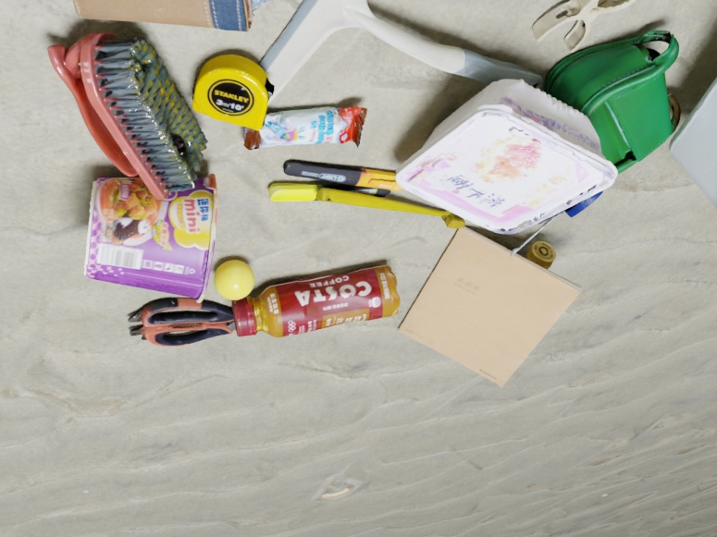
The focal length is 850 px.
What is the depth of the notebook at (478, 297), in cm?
99.2
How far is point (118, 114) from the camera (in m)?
0.597
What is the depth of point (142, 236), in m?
0.663
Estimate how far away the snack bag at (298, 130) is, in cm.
71.5
